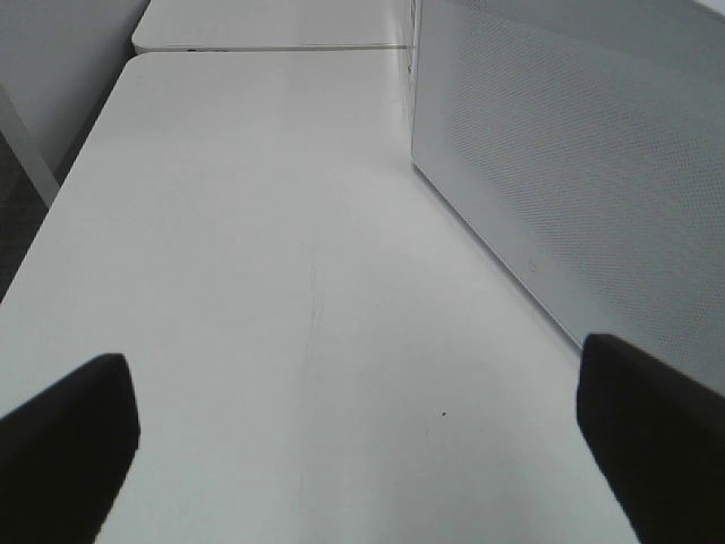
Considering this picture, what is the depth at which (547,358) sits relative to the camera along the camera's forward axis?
41.1cm

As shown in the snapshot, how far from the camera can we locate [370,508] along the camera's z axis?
1.132ft

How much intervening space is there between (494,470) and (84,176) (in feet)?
1.513

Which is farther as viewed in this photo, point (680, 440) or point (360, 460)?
point (360, 460)

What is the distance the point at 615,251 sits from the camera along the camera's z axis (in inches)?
13.45

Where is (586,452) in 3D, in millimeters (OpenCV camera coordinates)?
(146, 133, 365)

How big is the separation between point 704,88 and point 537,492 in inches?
9.72

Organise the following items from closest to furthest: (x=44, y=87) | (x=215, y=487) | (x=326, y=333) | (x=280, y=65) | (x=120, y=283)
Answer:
(x=215, y=487) < (x=326, y=333) < (x=120, y=283) < (x=44, y=87) < (x=280, y=65)

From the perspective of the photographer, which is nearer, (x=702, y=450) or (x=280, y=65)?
(x=702, y=450)

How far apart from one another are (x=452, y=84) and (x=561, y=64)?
11.8 centimetres

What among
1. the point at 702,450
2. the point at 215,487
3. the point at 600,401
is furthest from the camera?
the point at 215,487

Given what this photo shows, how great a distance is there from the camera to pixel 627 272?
33.9 centimetres

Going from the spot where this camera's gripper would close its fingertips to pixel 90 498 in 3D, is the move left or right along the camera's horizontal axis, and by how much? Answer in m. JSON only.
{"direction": "left", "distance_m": 0.049}

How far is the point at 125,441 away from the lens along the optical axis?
11.5 cm

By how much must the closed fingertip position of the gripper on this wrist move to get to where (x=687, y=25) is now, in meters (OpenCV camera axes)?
(0.145, -0.130, 0.130)

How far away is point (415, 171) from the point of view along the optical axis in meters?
0.550

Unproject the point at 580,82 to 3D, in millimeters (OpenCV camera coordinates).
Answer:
(125, -93, 319)

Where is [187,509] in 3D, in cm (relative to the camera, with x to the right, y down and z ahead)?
(-10.7, 16.2, 34.8)

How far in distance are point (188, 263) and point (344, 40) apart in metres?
0.391

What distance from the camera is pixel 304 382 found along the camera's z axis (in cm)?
40.3

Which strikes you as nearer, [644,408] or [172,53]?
[644,408]

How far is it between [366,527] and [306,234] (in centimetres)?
24.7

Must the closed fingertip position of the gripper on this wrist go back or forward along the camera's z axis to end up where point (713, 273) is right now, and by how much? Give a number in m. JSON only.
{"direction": "forward", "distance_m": 0.164}

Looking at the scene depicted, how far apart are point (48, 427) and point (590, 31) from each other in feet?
1.007

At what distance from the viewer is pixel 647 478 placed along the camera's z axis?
3.88 inches

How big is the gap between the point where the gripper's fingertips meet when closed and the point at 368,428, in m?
0.274

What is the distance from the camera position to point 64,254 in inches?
19.27
